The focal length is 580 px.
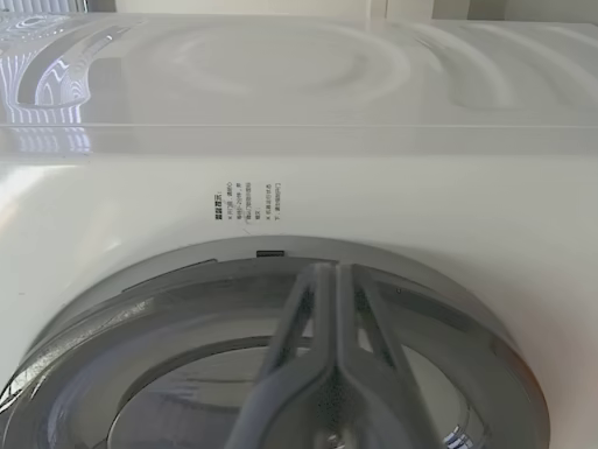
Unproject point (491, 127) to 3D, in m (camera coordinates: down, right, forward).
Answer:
(-0.072, 0.144, 0.416)

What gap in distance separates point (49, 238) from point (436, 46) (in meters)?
0.42

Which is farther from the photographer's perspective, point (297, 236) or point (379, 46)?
point (379, 46)

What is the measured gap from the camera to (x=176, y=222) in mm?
382

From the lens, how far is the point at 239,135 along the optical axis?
15.94 inches

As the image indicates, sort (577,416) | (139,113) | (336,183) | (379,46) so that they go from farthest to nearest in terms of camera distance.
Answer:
(379,46), (577,416), (139,113), (336,183)

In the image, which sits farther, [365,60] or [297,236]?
[365,60]

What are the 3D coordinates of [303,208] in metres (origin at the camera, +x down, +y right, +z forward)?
(-0.011, 0.004, 0.379)

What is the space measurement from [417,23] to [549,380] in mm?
425

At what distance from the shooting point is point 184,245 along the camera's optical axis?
0.39 metres

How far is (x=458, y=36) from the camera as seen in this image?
0.63 m

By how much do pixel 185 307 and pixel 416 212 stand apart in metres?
0.17

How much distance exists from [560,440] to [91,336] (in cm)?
42.3

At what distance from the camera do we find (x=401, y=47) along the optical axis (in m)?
0.59

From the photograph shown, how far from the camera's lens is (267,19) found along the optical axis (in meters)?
0.68

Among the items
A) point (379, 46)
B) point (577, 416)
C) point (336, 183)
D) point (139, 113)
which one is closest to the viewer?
point (336, 183)

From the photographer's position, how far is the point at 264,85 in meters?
0.49

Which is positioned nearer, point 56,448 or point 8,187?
point 8,187

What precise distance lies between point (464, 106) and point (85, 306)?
1.065 ft

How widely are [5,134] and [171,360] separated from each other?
20.2 cm

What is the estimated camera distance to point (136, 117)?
433mm

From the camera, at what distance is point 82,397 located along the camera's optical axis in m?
0.44

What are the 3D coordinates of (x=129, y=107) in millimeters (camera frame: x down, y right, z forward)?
(-92, -132, 449)
